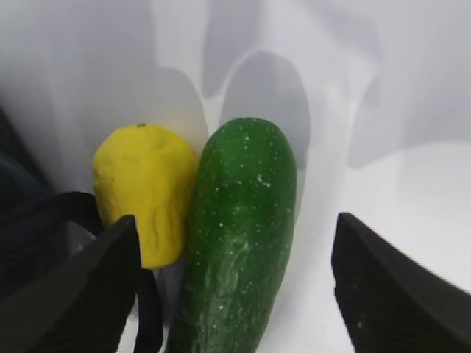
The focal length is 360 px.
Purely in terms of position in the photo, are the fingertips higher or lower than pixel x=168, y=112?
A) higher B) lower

B) lower

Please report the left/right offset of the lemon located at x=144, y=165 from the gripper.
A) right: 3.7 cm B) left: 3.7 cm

B) left: 3.7 cm

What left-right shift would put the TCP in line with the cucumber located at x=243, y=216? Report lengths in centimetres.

right: 0.4 cm

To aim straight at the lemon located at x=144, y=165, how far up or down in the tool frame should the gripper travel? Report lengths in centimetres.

up: 1.0 cm

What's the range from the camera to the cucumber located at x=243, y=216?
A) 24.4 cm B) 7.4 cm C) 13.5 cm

C) 13.5 cm

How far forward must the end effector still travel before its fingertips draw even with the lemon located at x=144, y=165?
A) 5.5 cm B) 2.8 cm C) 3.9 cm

C) 3.9 cm

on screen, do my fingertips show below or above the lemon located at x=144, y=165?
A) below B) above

A) below

